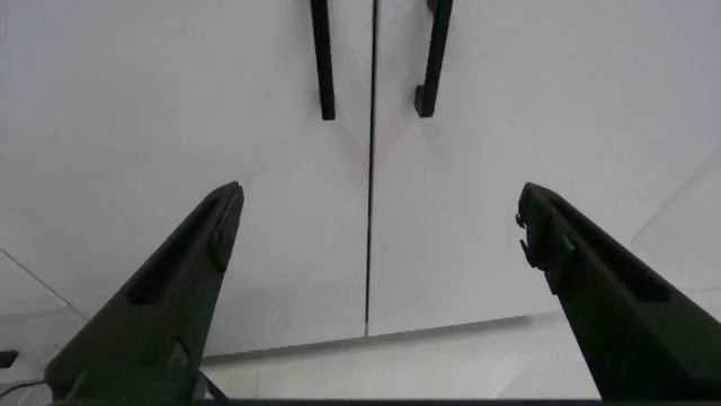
Quick one: depth of the point at (x=418, y=34), in m? Roughly is fine. 0.28 meters
Range to the point at (x=534, y=67), in m? Roughly is fine. 0.31 meters
Looking at this photo, is the point at (x=386, y=181) or the point at (x=54, y=294) farther from where the picture was taken? the point at (x=54, y=294)
What's the range from the camera to the point at (x=291, y=215), in m? Roughly is fine. 0.40 meters
Tell me the distance from the viewpoint to the point at (x=625, y=28). (Unit: m) Roughly is fine. 0.29 meters
Could you tell me how far apart the point at (x=291, y=215) and the point at (x=418, y=34) really are, in m? Roughly is fine. 0.22 meters
is the camera less than 0.7 meters away from the point at (x=490, y=219) yes
